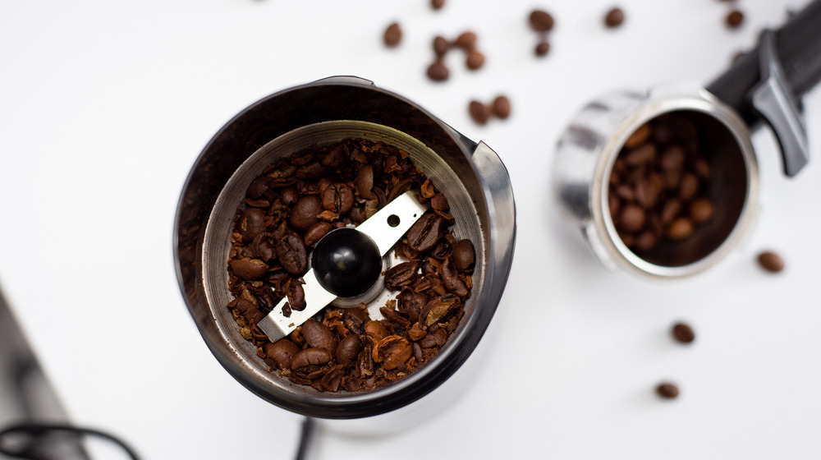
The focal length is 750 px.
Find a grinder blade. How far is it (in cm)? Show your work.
Location: (316, 293)
Opposite edges: (265, 334), (416, 200)
Apparent size = sqrt((416 - 265)^2 + (334 - 200)^2) = 202 px
True size ≈ 5.8 cm
Distance from the camera = focal length * true size / apparent size = 750 * 5.8 / 202 = 21.5 cm
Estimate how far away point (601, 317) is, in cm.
25.4
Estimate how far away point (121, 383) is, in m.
0.260
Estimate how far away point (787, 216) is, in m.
0.260
